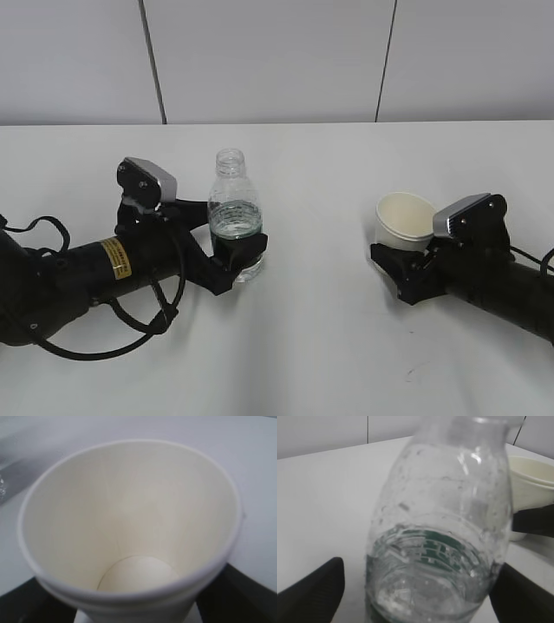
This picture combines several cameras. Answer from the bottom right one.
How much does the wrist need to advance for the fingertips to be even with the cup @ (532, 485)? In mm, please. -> 119 millimeters
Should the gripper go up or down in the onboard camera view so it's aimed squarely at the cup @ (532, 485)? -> up
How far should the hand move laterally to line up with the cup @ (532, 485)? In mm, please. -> right: 119 millimeters
